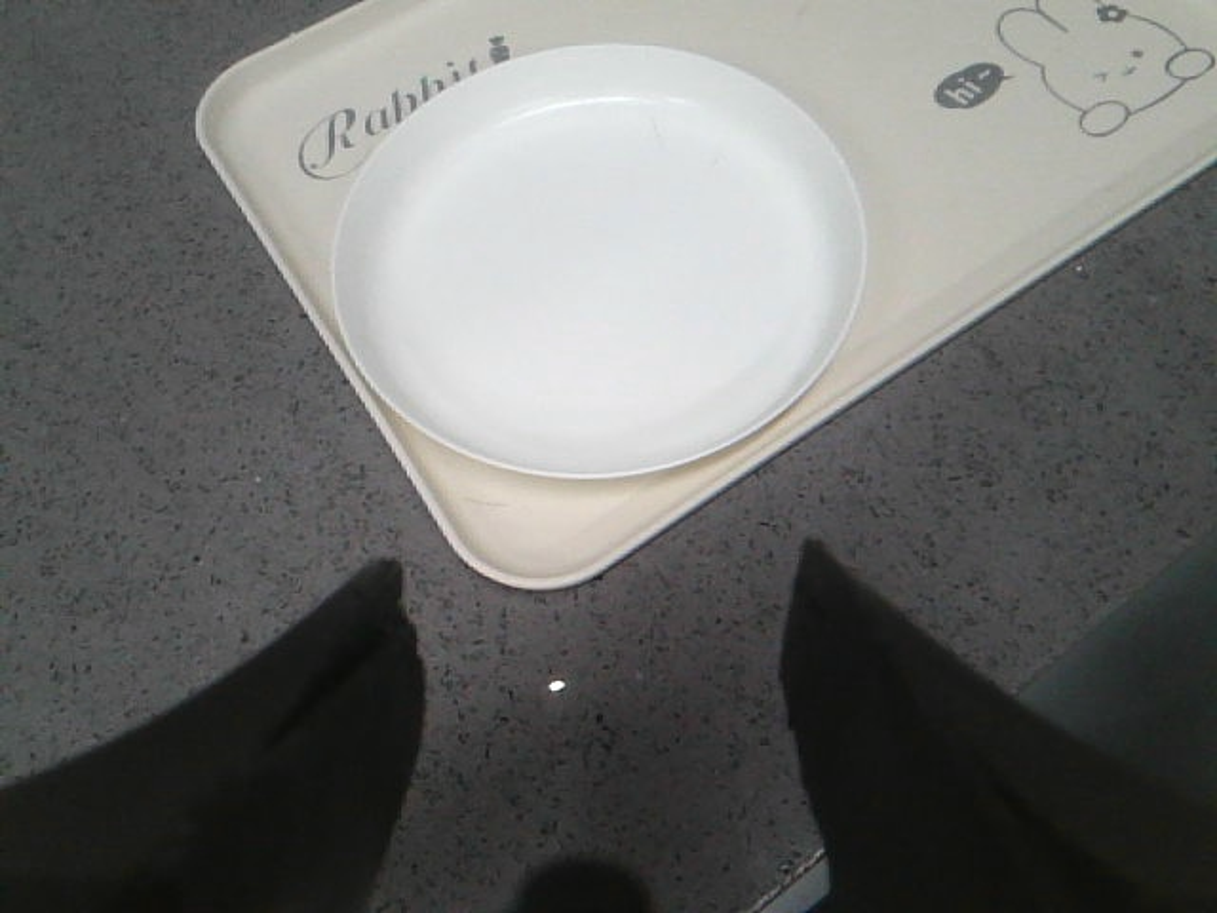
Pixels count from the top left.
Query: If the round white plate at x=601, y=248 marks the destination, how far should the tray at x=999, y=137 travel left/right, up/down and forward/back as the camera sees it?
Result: 14.8 centimetres left, 4.3 centimetres down and 1.1 centimetres back
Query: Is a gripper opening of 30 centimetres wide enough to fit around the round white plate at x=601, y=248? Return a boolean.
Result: True
